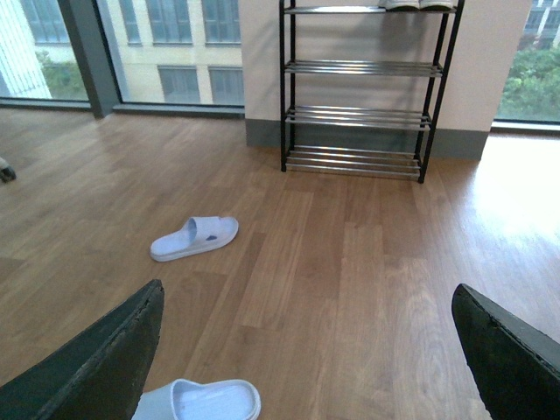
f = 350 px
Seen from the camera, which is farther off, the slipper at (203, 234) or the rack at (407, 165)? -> rack
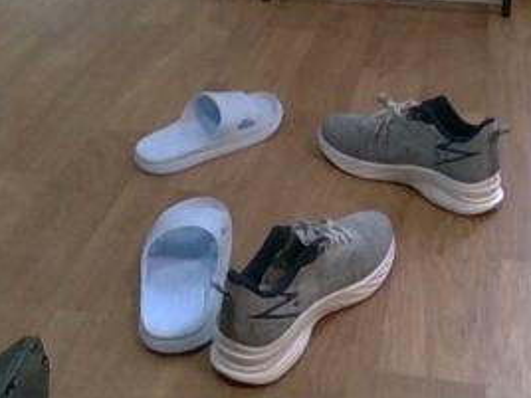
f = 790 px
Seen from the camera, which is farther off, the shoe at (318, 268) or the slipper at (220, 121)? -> slipper
